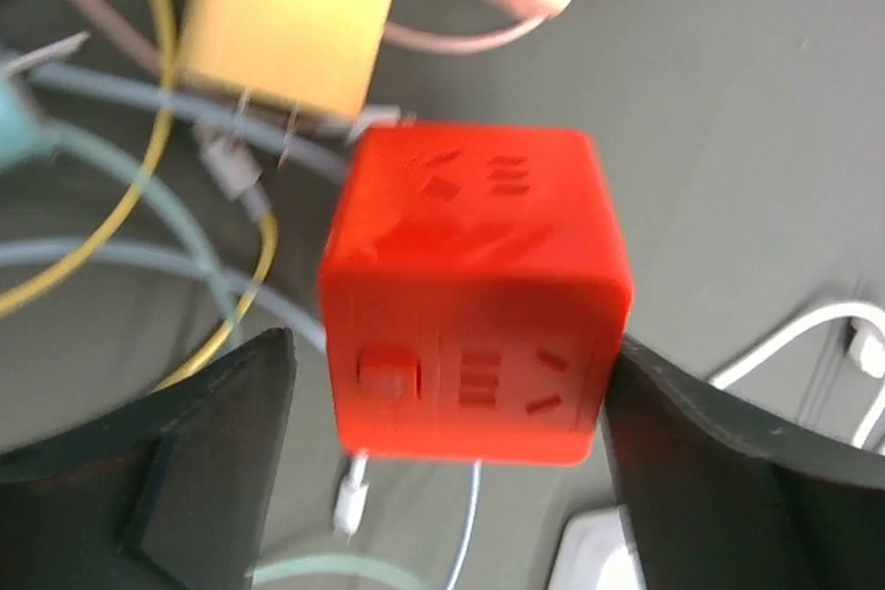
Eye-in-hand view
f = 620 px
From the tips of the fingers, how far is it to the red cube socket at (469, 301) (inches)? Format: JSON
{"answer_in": 1.6}

